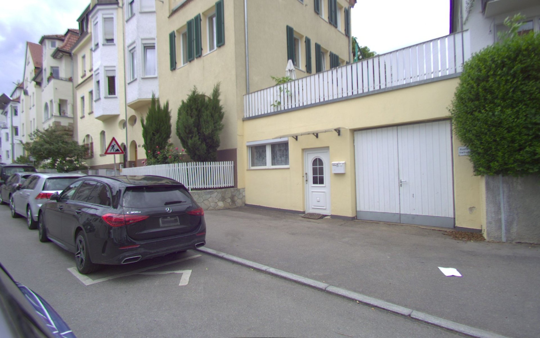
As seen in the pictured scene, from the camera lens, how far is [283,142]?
9.32m

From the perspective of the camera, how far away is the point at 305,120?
865 centimetres

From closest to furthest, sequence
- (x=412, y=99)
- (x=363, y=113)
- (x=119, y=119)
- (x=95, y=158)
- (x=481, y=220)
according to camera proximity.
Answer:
(x=481, y=220) < (x=412, y=99) < (x=363, y=113) < (x=119, y=119) < (x=95, y=158)

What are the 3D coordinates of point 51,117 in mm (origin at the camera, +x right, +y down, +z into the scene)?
(-19644, -4496, 25649)

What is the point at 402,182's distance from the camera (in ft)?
23.0

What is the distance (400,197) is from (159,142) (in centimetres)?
937

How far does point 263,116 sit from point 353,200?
13.6ft

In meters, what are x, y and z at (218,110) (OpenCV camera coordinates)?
(-1.73, -2.01, 10.19)

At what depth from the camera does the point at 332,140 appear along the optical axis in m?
8.02

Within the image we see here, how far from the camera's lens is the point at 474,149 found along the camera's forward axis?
5462 millimetres

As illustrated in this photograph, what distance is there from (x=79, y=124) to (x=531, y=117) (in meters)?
27.1

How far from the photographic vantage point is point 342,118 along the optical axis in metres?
7.80

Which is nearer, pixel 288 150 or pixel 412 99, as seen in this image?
pixel 412 99

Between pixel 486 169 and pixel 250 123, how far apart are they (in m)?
7.03

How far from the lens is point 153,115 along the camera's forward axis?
39.0 feet

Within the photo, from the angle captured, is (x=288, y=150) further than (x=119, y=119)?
No

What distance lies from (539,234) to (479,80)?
2.74 meters

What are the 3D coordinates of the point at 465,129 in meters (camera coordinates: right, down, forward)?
(3.97, -0.74, 5.57)

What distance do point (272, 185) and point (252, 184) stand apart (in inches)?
39.5

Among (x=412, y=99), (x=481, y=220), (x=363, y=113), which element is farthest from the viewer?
(x=363, y=113)

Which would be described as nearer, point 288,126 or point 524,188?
point 524,188

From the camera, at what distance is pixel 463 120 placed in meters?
5.62

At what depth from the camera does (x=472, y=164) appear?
19.4 ft
